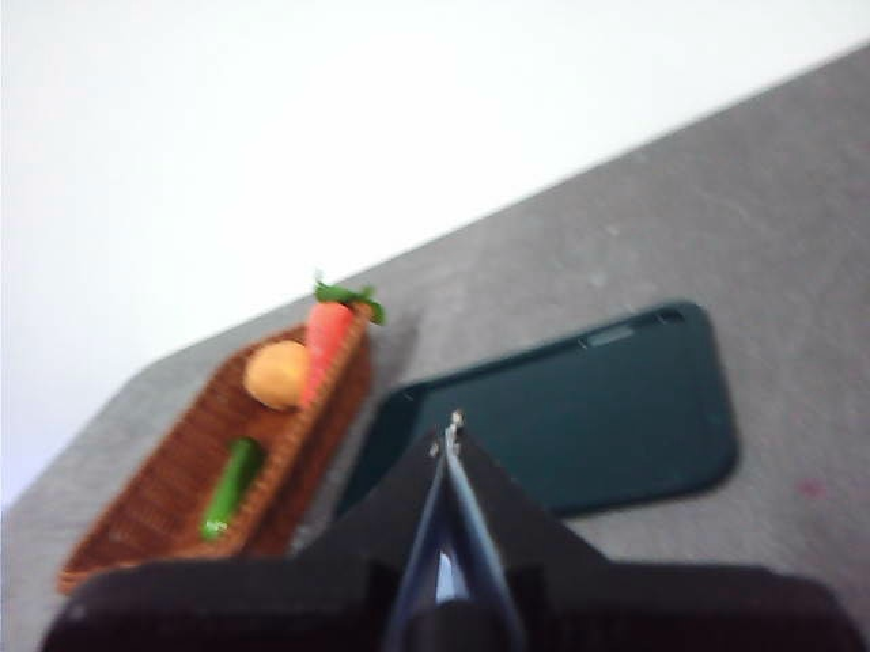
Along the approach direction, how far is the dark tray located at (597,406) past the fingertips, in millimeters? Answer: 229
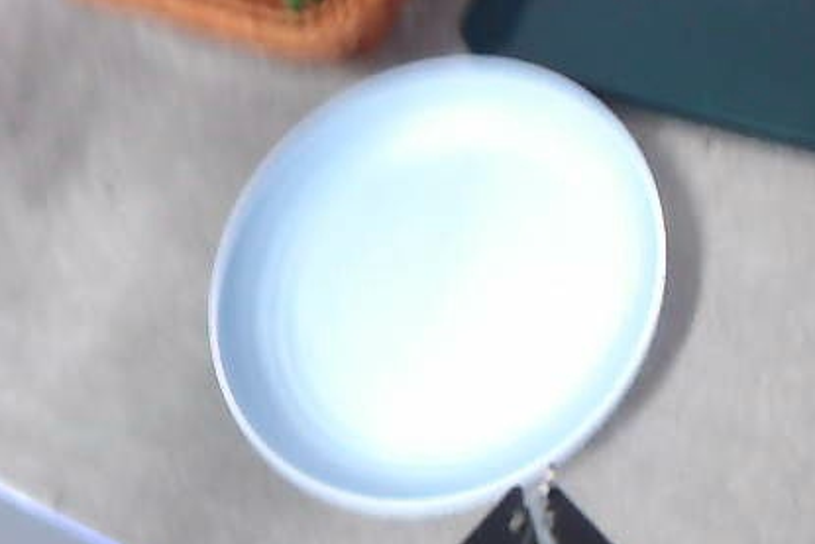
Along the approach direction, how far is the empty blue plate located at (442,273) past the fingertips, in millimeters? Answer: 257
